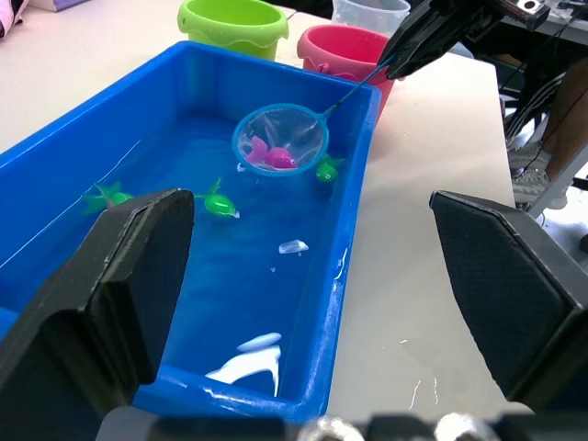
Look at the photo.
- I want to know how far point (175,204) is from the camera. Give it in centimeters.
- Looks like 8.1 centimeters.
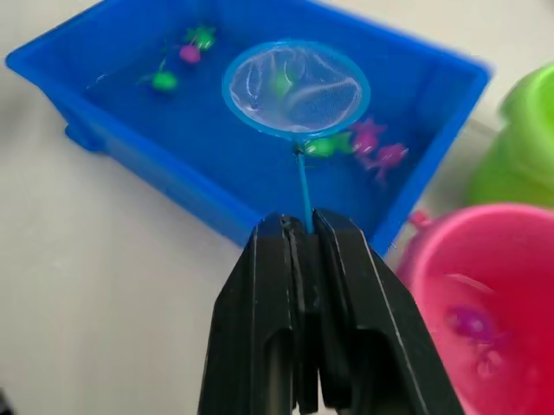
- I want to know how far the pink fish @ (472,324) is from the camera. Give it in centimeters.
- Looks like 21.2 centimeters.
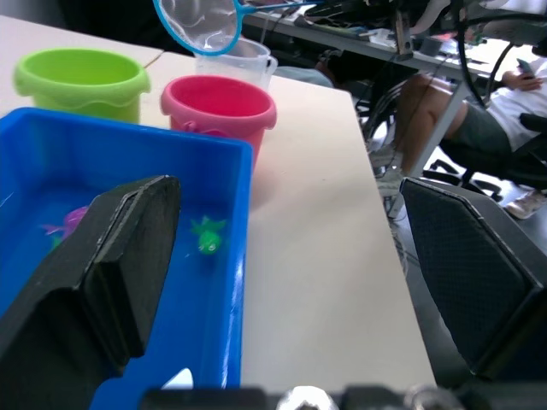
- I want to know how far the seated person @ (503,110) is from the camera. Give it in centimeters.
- Looks like 125.4 centimeters.
